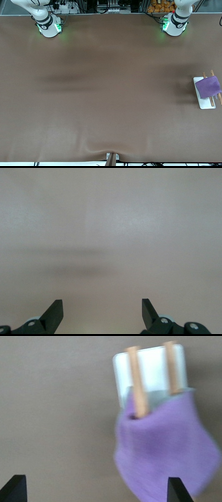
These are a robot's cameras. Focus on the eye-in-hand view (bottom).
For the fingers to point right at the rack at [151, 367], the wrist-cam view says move up.
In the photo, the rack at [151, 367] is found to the right of the gripper.
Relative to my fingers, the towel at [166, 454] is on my right.
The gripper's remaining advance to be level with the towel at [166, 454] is 4.5 inches.
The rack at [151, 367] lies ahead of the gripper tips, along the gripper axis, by 9.1 inches.
